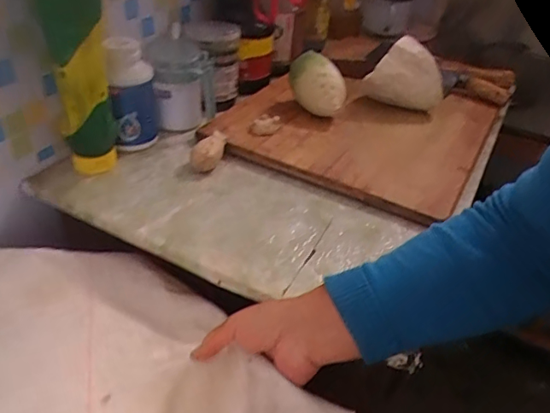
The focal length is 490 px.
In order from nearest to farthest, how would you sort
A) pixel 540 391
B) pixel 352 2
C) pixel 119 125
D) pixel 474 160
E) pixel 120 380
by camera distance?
pixel 120 380, pixel 119 125, pixel 474 160, pixel 352 2, pixel 540 391

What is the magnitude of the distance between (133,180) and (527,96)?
1.024 m

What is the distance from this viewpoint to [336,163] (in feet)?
2.213

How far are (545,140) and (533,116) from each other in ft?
0.227

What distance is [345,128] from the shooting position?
0.765m

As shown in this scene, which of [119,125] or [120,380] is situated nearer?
[120,380]

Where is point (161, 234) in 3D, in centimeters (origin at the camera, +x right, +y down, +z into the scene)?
(-12.9, 3.2, 55.6)

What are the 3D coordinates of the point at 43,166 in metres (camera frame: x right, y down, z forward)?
(-0.309, -0.053, 0.652)

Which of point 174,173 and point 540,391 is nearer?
point 174,173

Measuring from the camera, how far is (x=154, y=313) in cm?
53.4

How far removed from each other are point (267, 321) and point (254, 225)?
6.51 inches

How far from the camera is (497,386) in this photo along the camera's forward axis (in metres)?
1.289

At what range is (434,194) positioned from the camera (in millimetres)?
629

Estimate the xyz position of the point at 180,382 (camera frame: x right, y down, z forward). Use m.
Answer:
(-0.093, 0.173, 0.480)

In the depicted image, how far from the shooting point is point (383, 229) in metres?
0.594

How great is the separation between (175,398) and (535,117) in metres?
1.139

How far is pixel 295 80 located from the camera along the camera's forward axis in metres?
0.794

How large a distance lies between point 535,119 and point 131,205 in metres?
1.061

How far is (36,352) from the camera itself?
478 millimetres

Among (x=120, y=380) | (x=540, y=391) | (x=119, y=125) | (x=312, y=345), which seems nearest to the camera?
(x=312, y=345)

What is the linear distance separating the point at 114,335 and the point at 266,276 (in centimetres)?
17.0

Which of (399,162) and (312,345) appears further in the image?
(399,162)

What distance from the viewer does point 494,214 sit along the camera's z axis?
1.383 ft
